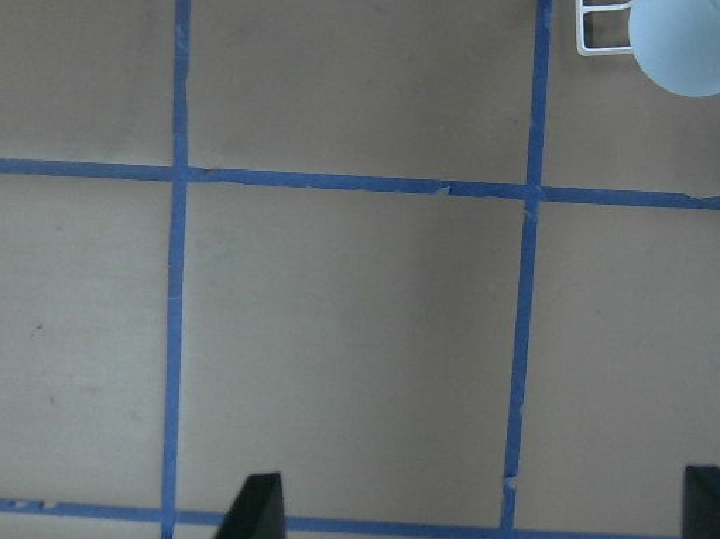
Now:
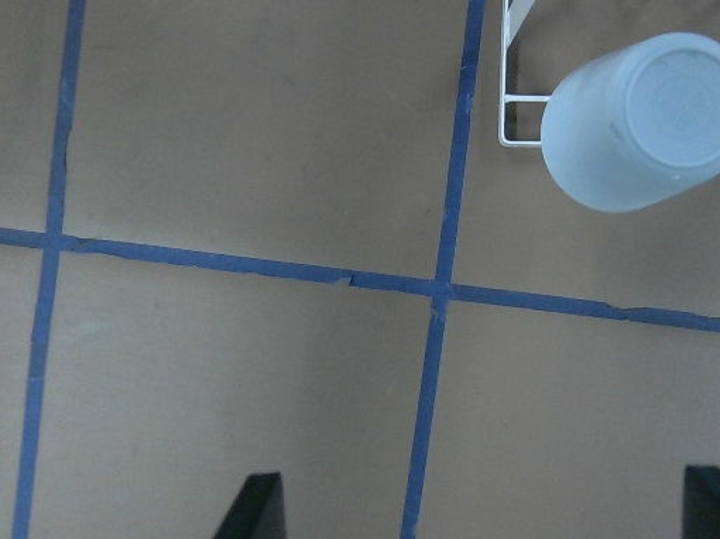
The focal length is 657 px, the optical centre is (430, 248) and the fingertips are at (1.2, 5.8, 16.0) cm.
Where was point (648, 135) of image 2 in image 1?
out of view
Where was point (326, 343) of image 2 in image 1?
[431, 249]
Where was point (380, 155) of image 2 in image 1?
[469, 73]
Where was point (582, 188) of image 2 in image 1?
[673, 71]
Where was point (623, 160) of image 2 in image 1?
out of view
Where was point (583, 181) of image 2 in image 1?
[676, 63]
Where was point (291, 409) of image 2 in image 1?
[403, 310]
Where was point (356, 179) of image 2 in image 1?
[448, 97]
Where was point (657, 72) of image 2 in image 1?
out of view
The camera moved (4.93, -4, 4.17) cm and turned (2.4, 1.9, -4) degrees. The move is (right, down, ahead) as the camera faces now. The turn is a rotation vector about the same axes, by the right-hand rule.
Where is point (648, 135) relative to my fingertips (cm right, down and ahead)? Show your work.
Match in image 1: out of view, so can't triangulate
Depth ~ 24.4 cm
Right of the camera = (x - centre x) * depth / focal length = (648 - 430) * 24.4 / 657 = 8.1 cm
Down from the camera = (y - centre y) * depth / focal length = (135 - 248) * 24.4 / 657 = -4.2 cm
Offset = (right, down, depth) - fingertips = (8.1, -4.2, 24.4) - (1.2, 5.8, 16.0) = (6.9, -10.0, 8.4) cm
Between the fingers? no
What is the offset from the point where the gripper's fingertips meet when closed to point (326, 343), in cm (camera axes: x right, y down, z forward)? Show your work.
Match in image 1: (431, 249)
Lens distortion: small
With the camera's turn undone = (431, 249) rotated by (-2.4, -1.9, 4) degrees = (408, 276)
Disparity in x = 408 - 326 = 82 px
Pixels from centre = 408 - 430 = -22 px
Depth = (focal length * move right - pixels from centre * move ahead) / disparity = (657 * 4.93 - (-22) * 4.17) / 82 = (3239.01 - (-91.74)) / 82 = 3330.75 / 82 = 40.6 cm
Right of the camera = (x - centre x) * depth / focal length = (326 - 430) * 40.6 / 657 = -6.4 cm
Down from the camera = (y - centre y) * depth / focal length = (343 - 248) * 40.6 / 657 = 5.9 cm
Offset = (right, down, depth) - fingertips = (-6.4, 5.9, 40.6) - (1.2, 5.8, 16.0) = (-7.6, 0.1, 24.6) cm
Between the fingers? no
